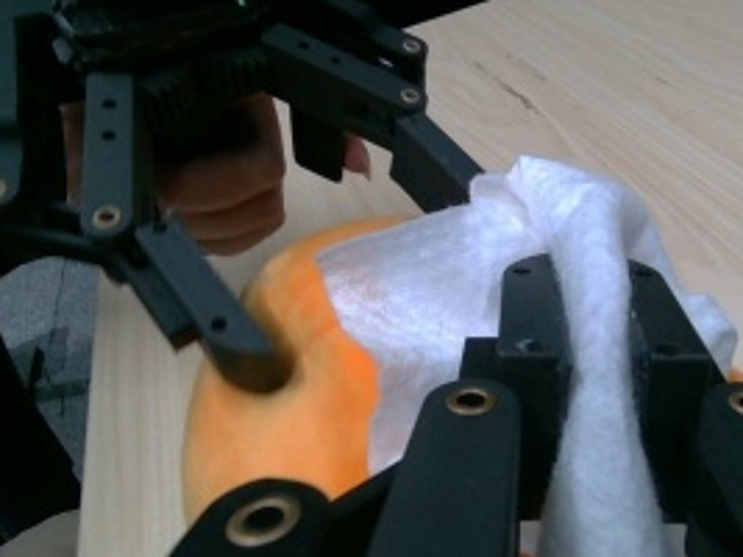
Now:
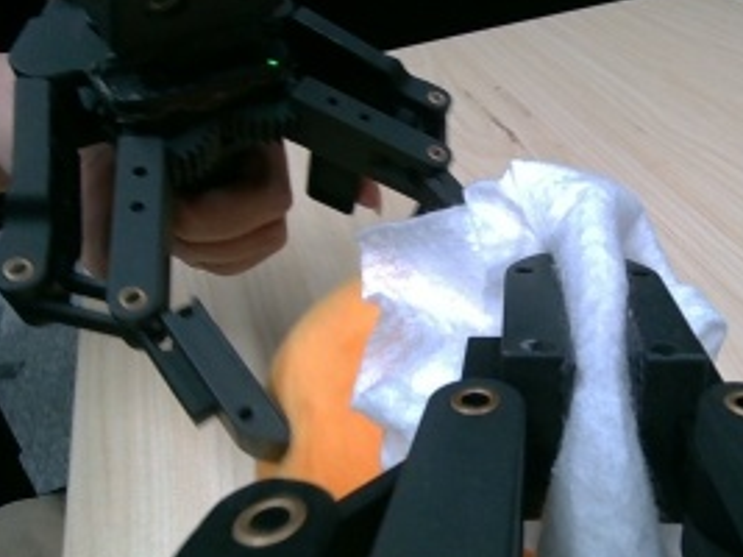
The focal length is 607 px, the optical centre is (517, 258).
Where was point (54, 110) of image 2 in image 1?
moved
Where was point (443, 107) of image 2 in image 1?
[420, 55]
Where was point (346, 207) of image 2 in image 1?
[335, 175]
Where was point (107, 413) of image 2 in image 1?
[118, 420]
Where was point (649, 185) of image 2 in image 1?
[677, 138]
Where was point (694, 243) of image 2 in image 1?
[729, 195]
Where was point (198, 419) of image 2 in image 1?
moved
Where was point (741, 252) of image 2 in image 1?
out of view
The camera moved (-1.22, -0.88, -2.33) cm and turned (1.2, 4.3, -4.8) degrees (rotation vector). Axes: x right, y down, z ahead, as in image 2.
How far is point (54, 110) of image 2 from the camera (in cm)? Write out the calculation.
Same point in image 1: it moved, so can't triangulate
Estimated depth ~ 15.2 cm
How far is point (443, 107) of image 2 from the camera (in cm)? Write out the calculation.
Same point in image 1: (420, 55)
Lens distortion: small
Without the rotation = (420, 55) rotated by (-1.2, -4.3, 4.8) degrees = (391, 57)
Disparity in x = 391 - 443 = -52 px
Pixels from centre = 391 - 517 = -126 px
Depth = (focal length * move right - pixels from centre * move ahead) / disparity = (607 * (-1.22) - (-126) * (-2.33)) / (-52) = (-740.54 - 293.58) / (-52) = -1034.12 / (-52) = 19.9 cm
